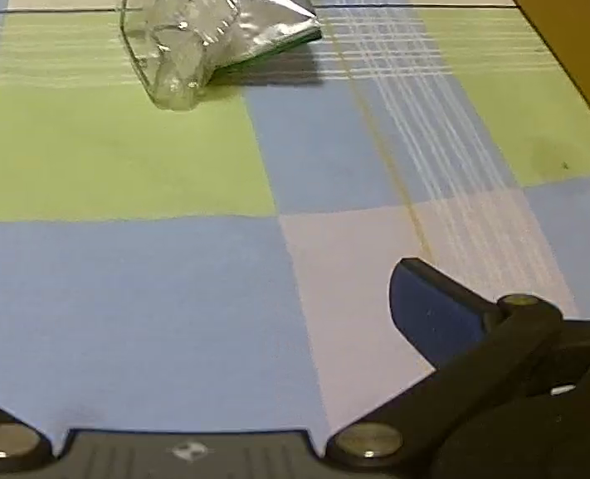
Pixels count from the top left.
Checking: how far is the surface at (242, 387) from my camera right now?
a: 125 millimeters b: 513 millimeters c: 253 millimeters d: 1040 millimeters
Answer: c
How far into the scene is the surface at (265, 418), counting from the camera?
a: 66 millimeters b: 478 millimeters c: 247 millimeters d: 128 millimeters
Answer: c
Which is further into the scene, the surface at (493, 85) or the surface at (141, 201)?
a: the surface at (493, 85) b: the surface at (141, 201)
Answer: a
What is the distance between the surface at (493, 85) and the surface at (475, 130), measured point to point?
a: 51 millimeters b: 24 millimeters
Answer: a
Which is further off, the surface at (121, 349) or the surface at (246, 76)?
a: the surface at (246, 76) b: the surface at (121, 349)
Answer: a
